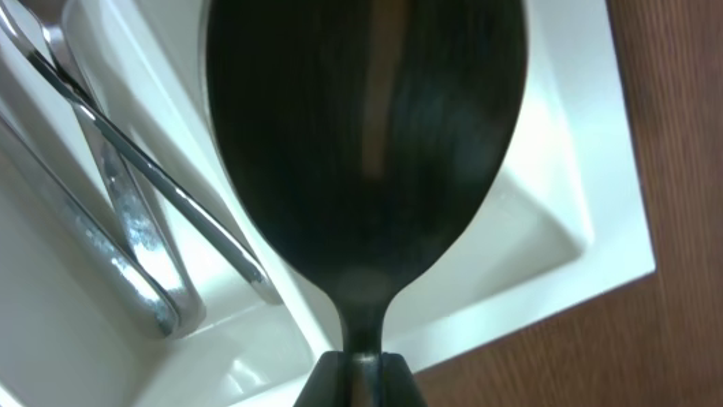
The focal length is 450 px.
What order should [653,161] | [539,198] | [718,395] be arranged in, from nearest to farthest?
[539,198], [653,161], [718,395]

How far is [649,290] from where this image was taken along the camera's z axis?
0.224 meters

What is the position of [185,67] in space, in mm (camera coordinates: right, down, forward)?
(-49, -38, 124)

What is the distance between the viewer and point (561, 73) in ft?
0.420

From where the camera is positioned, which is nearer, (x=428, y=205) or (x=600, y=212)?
(x=428, y=205)

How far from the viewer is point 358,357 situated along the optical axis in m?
0.090

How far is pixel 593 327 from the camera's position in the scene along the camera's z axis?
8.93 inches

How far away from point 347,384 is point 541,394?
193 millimetres

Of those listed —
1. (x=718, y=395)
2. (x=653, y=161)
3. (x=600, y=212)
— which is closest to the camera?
(x=600, y=212)

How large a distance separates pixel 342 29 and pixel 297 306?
0.317ft

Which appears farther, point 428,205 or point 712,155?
point 712,155

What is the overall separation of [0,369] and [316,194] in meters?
0.141

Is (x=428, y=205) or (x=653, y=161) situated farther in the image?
(x=653, y=161)

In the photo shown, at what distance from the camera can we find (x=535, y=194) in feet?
0.552

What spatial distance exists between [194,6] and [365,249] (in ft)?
0.346

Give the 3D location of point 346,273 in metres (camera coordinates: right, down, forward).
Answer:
(-0.003, 0.014, 0.089)

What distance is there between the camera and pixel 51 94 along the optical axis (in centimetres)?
15.6

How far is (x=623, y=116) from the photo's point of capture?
13.4 cm

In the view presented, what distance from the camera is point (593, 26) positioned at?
0.124 m

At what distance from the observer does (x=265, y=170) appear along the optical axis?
8.4 centimetres

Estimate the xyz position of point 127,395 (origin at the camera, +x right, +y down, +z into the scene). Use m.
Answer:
(-0.096, 0.079, 0.179)

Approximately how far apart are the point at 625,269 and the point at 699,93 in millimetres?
94

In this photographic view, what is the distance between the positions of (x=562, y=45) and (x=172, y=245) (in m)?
0.158
